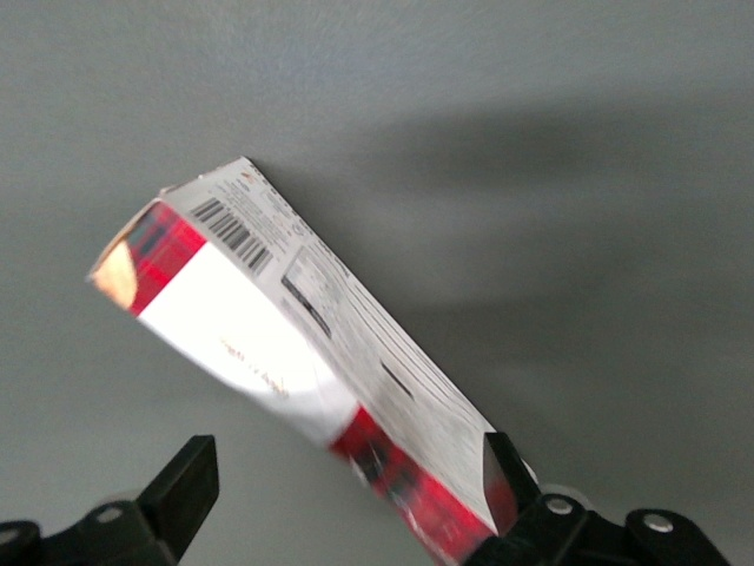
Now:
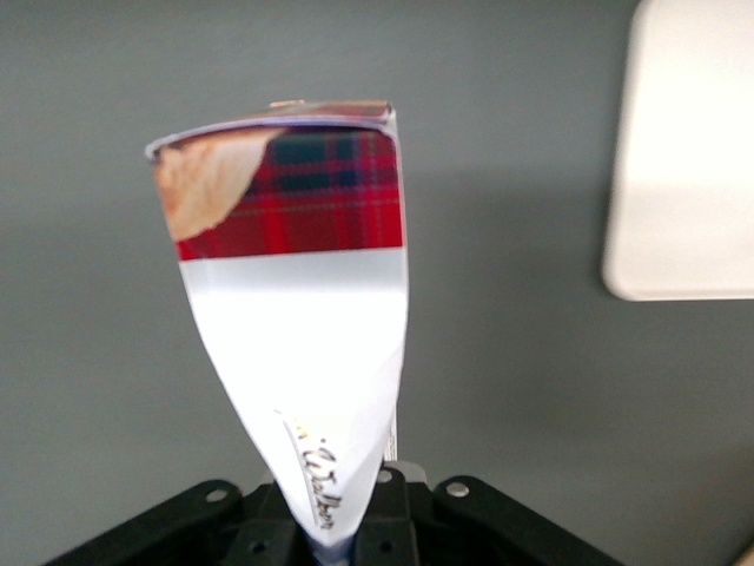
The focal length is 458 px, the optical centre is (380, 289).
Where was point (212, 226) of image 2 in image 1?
moved
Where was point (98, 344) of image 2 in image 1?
[27, 406]
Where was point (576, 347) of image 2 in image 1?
out of view
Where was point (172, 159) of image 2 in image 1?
moved
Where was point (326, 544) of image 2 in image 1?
moved
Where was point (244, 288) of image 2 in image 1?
moved
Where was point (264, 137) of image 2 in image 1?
moved
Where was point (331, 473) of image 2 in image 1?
moved
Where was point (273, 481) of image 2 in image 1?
on the gripper
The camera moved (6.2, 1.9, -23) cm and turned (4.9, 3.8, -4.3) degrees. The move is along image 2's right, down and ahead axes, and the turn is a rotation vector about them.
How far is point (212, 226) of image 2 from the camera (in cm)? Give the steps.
Match in image 1: it moved, so can't triangulate
Estimated depth ≈ 8.1 cm
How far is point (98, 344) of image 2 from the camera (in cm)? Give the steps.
Match in image 1: (27, 406)
Lens distortion: small
Corrected for the turn = (27, 406) rotated by (-4.9, -3.8, 4.3) degrees = (-44, 426)
Parallax in x = -44 - 98 = -142 px
Pixels from centre = -44 - 380 = -424 px
Depth = (focal length * move right - pixels from centre * move ahead) / parallax = (458 * 6.2 - (-424) * (-23)) / (-142) = (2839.6 - 9752) / (-142) = -6912.4 / (-142) = 48.7 cm
